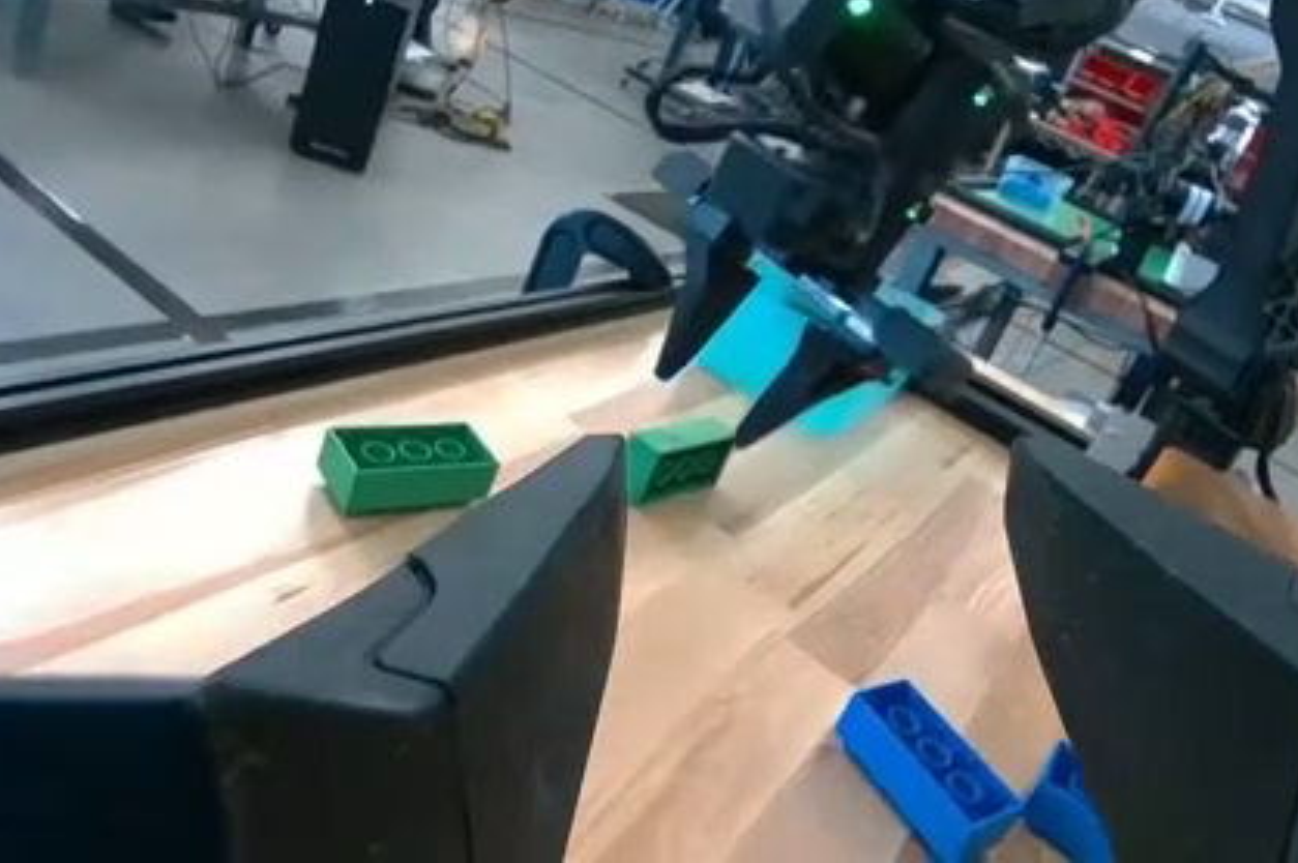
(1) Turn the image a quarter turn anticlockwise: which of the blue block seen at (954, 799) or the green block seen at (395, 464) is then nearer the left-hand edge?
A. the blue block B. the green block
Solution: B.
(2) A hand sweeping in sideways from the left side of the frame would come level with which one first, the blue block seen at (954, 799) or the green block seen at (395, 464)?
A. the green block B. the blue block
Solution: A.
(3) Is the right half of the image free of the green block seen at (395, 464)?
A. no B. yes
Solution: B.
